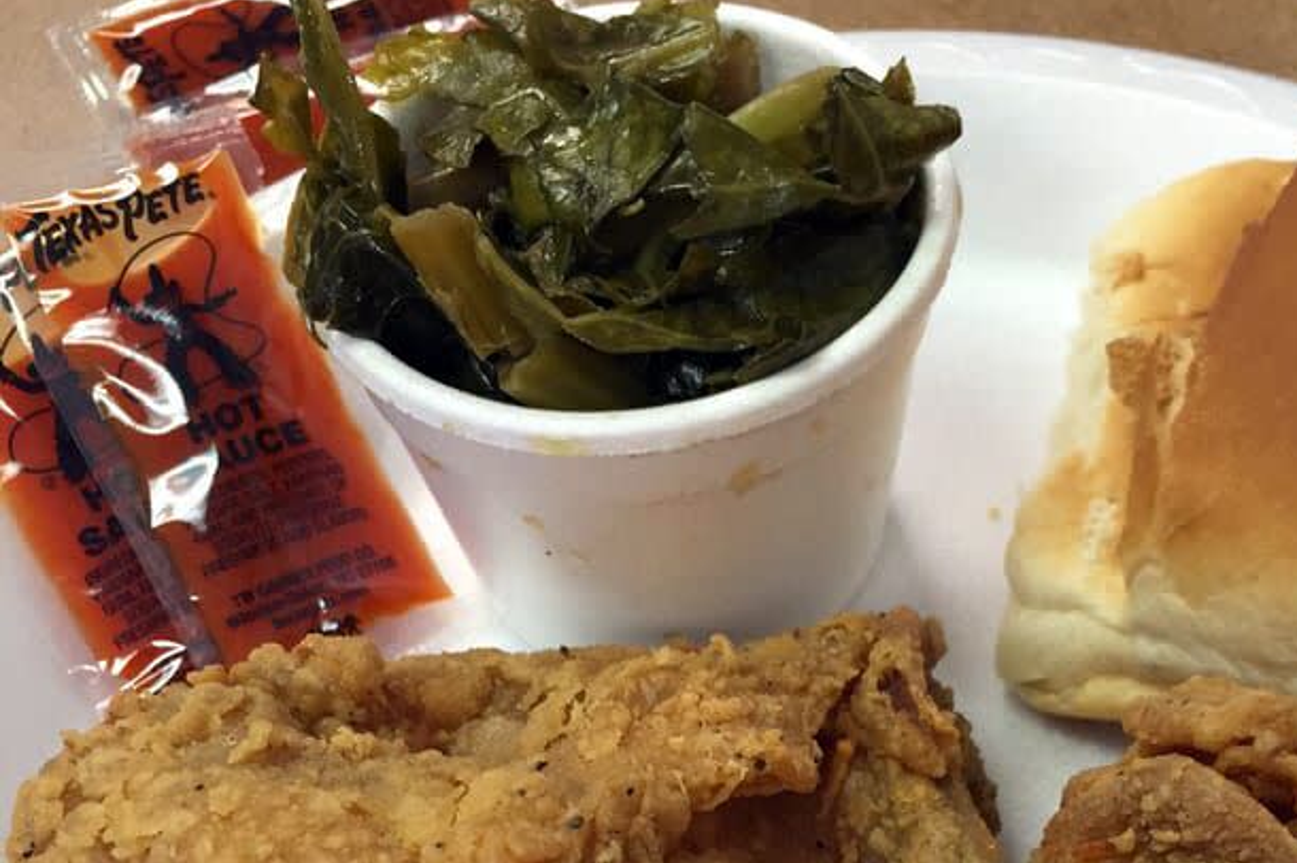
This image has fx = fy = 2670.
depth offset the hot sauce packet located at x=251, y=18 relative to the white styrofoam cup located at x=683, y=464: 8.1 cm.
camera-to-small fried chicken piece located at x=1232, y=849 distance: 24.2 cm.
the cooked greens in cup located at x=594, y=196 depth (from camera): 26.1 cm.
foreground pick, the surface at x=1062, y=540 vs the surface at x=162, y=115: The surface at x=1062, y=540.
the surface at x=171, y=300 z-depth: 30.6 cm.
